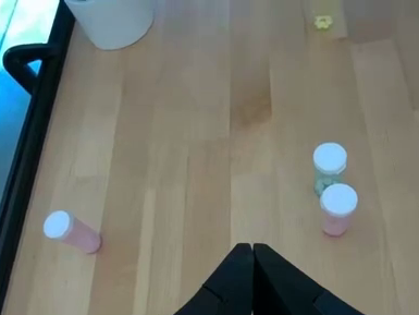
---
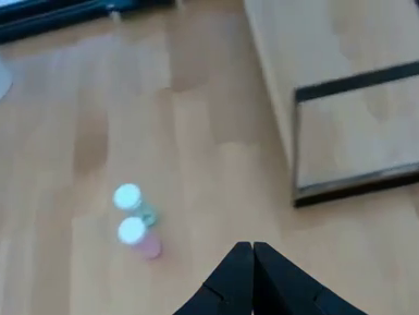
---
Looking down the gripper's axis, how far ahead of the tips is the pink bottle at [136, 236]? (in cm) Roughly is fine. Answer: In the gripper's forward direction, the gap from the tips to the pink bottle at [136, 236] measures 20 cm.
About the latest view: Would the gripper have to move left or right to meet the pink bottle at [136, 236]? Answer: Compared with the jaws, the pink bottle at [136, 236] is off to the left.
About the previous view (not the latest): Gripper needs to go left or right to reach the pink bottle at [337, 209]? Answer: To center on the pink bottle at [337, 209], the arm must translate right.
